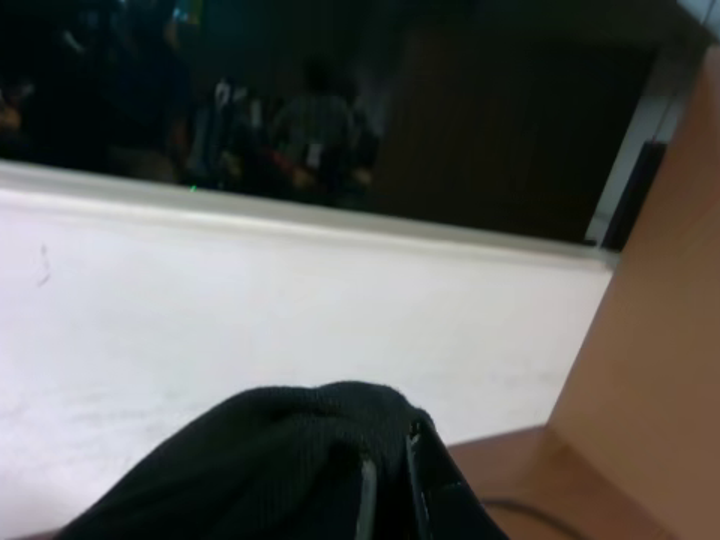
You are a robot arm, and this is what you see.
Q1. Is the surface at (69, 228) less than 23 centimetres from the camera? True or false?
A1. False.

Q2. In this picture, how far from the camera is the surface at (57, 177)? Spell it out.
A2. Forty-one centimetres.

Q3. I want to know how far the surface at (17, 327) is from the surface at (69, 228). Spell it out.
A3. Ten centimetres.

